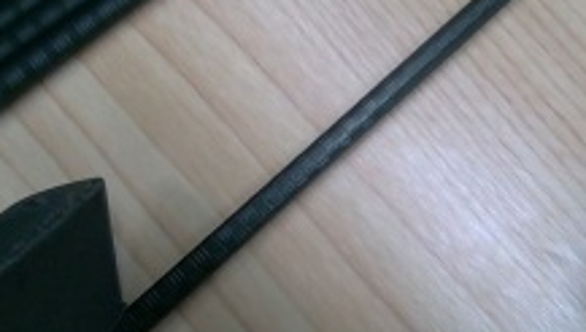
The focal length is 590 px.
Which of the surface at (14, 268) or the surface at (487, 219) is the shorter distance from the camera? the surface at (14, 268)
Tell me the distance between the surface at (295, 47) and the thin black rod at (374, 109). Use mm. 18 millimetres
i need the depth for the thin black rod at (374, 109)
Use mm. 101 millimetres
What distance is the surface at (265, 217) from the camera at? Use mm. 98 millimetres
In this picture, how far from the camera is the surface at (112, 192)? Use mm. 102 millimetres
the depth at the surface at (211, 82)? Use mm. 106 millimetres
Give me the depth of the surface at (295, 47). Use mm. 106 millimetres
